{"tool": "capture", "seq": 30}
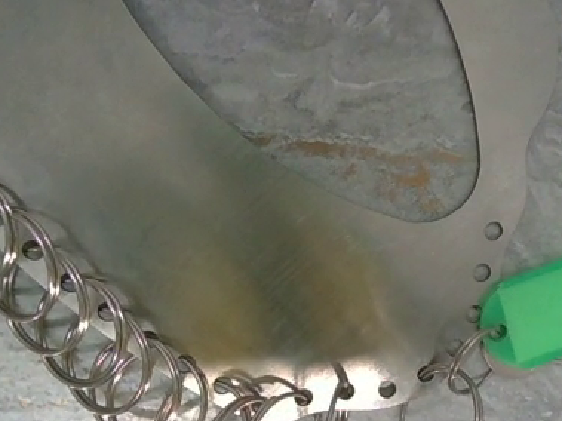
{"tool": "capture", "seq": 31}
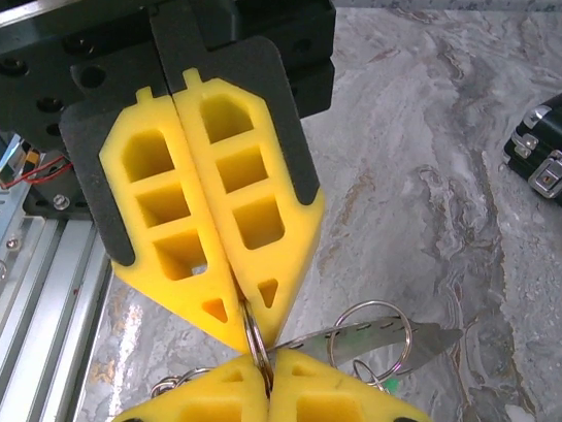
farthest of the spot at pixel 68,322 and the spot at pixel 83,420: spot at pixel 68,322
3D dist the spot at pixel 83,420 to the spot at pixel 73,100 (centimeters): 23
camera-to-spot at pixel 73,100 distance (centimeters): 11
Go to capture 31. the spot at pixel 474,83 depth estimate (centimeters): 48
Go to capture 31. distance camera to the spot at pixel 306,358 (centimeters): 9
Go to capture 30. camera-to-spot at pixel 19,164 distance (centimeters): 12
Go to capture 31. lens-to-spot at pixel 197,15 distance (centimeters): 9
